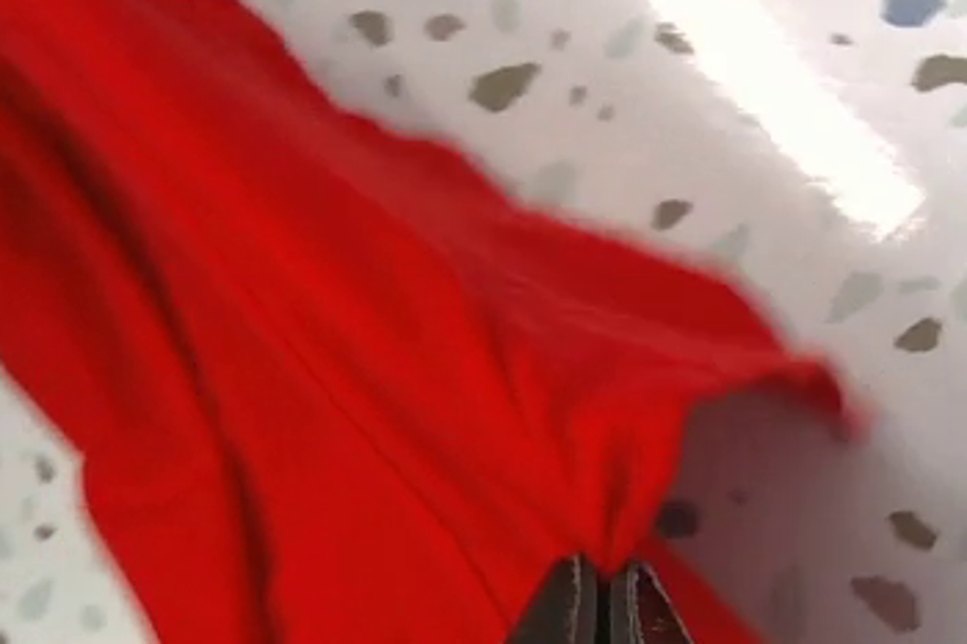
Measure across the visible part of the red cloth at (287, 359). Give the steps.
Physical size ≈ 19.0 cm
Edge pixels: (143, 609), (414, 143)
Size in the image = √((414 - 143)² + (609 - 143)²) = 539 px
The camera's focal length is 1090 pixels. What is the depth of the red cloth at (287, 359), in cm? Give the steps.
Distance = focal length · physical size / size in the image = 1090 · 19.0 / 539 = 38.4 cm
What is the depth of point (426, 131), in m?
0.357
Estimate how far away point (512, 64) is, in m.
0.345
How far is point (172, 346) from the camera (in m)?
0.382
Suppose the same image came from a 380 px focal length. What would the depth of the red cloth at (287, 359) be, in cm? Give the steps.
Distance = focal length · physical size / size in the image = 380 · 19.0 / 539 = 13.4 cm
